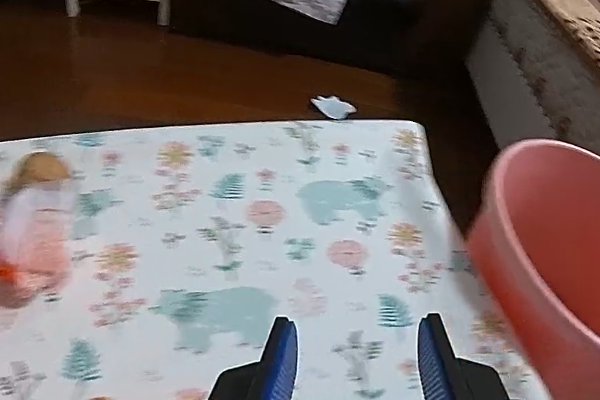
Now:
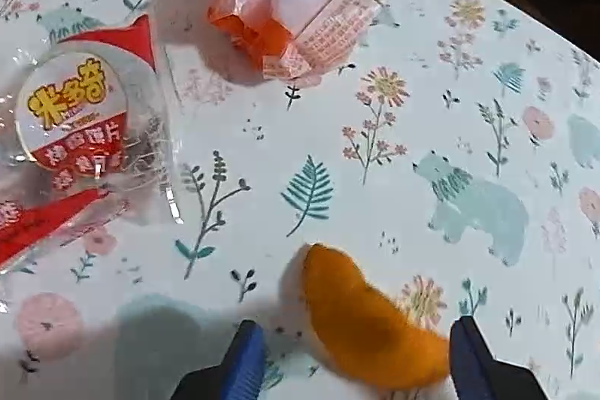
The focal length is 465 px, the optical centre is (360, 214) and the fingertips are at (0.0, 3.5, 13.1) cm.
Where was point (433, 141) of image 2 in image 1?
[164, 282]
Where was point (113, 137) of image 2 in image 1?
out of view
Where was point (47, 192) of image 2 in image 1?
out of view
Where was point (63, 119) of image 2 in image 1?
out of view
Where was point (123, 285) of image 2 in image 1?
out of view
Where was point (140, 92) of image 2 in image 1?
out of view
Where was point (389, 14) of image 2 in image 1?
[109, 196]
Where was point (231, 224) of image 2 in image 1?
out of view
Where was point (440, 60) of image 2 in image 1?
[158, 211]
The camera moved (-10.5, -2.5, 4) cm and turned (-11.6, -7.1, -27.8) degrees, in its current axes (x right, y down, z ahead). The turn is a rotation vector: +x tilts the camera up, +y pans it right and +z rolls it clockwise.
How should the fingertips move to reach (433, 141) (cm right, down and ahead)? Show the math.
In image 1: (164, 282)
Lens distortion: too large to triangulate
Estimated depth ≈ 20.8 cm
Right of the camera = (x - centre x) * depth / focal length = (433 - 360) * 20.8 / 465 = 3.3 cm
Down from the camera = (y - centre y) * depth / focal length = (141 - 214) * 20.8 / 465 = -3.3 cm
From the fingertips = (right, down, depth) - fingertips = (3.3, -3.3, 20.8) - (0.0, 3.5, 13.1) = (3.3, -6.8, 7.7) cm
Is that point where the fingertips would close? no
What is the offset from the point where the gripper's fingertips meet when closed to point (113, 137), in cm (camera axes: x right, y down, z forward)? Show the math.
In image 1: out of view, so can't triangulate
Estimated depth ≈ 12.9 cm
Right of the camera ≈ -7.7 cm
Down from the camera ≈ -2.4 cm
From the fingertips = (right, down, depth) - fingertips = (-7.7, -2.4, 12.9) - (0.0, 3.5, 13.1) = (-7.7, -5.9, -0.2) cm
Is that point where the fingertips would close? no
